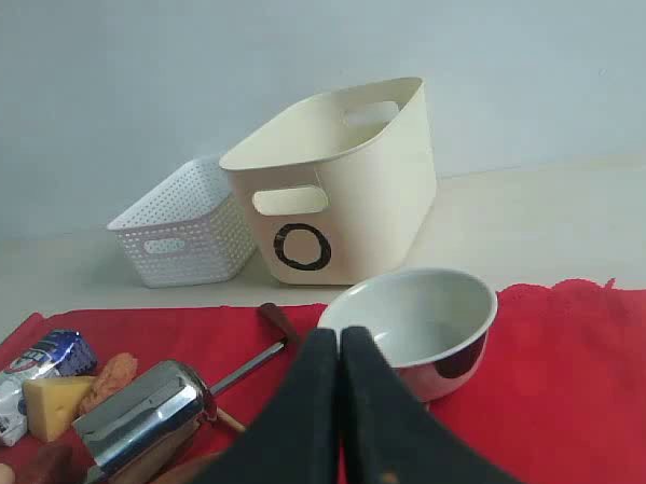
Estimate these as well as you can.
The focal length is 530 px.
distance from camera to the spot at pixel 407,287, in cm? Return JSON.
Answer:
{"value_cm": 41.9}
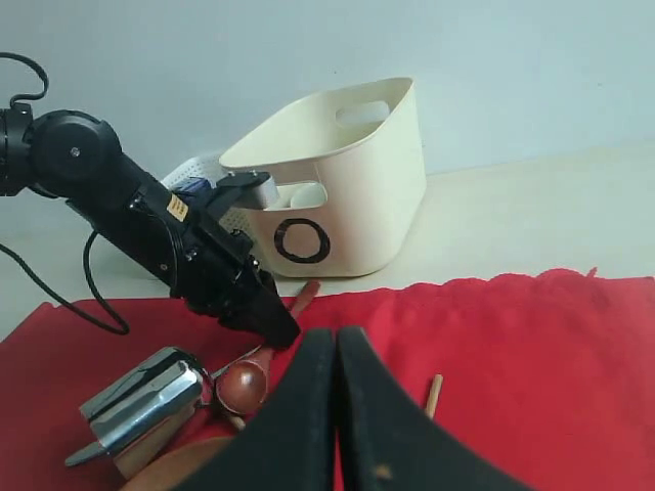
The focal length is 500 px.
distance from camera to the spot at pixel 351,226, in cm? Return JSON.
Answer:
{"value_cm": 50.7}
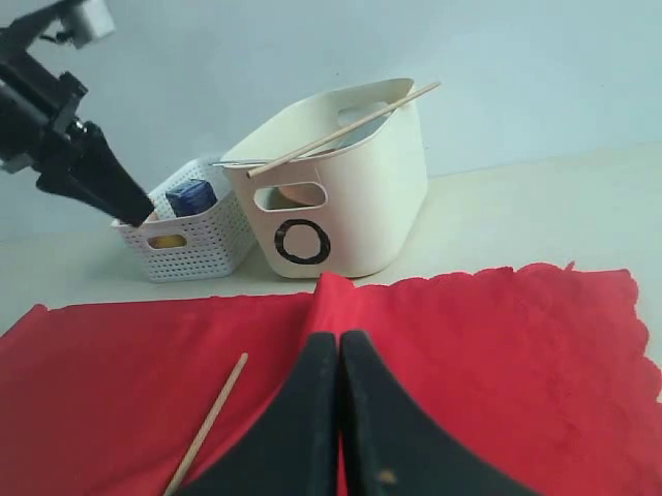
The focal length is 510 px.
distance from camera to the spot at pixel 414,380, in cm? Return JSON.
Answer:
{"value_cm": 36.5}
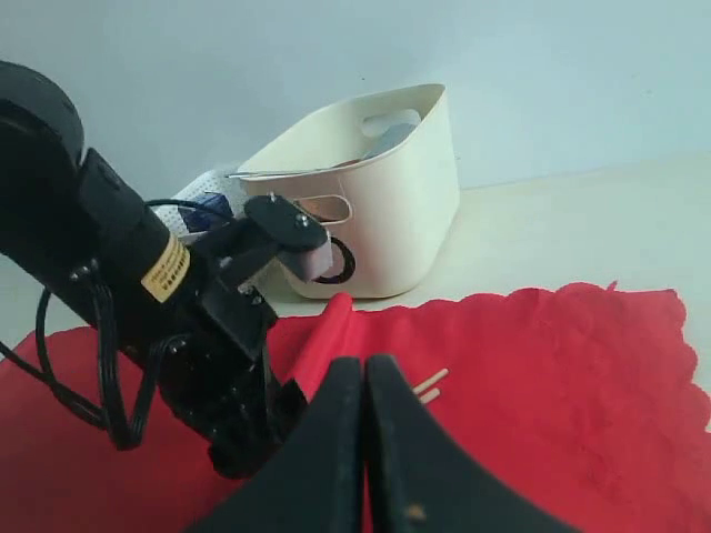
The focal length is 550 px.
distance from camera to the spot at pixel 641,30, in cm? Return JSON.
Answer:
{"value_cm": 55.7}
